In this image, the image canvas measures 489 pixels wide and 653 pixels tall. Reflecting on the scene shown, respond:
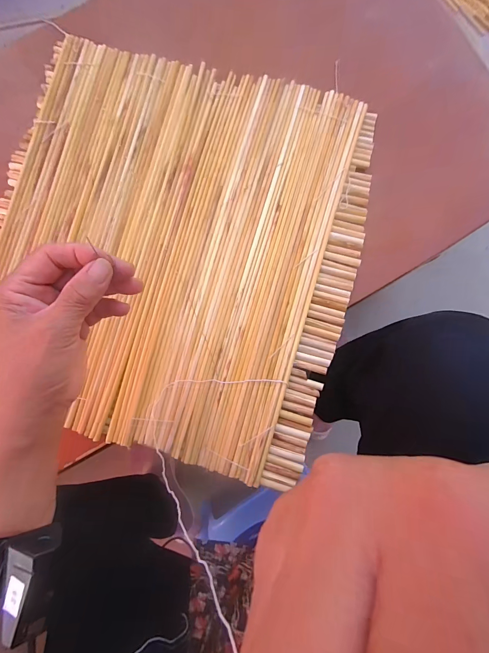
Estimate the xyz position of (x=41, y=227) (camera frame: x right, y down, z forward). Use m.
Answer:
(-0.273, -0.130, 0.423)

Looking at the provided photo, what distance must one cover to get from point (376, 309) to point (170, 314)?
1.819 ft

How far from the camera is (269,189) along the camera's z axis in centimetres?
43.9

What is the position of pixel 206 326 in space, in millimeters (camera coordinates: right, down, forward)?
(-49, 3, 394)

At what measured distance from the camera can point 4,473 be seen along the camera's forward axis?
199mm

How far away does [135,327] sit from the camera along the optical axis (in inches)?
15.38

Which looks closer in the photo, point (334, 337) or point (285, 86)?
point (334, 337)

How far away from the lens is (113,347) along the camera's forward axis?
1.260ft

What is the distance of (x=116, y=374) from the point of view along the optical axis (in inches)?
14.80

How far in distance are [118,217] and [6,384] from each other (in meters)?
0.290

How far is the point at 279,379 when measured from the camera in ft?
1.233

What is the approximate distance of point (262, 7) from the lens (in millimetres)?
516

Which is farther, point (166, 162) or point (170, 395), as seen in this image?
point (166, 162)

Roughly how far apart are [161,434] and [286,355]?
176 millimetres

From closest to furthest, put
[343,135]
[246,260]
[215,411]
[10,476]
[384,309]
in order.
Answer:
[10,476], [215,411], [246,260], [343,135], [384,309]

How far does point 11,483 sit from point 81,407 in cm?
17.0

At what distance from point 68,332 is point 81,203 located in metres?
0.298

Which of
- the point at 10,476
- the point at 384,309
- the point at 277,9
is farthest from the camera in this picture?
the point at 384,309

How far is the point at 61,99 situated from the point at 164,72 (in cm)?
14.8

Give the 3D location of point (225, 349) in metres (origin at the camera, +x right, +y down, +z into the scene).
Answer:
(-0.025, 0.031, 0.386)

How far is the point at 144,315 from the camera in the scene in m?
0.394

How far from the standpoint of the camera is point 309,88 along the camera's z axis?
0.472 m
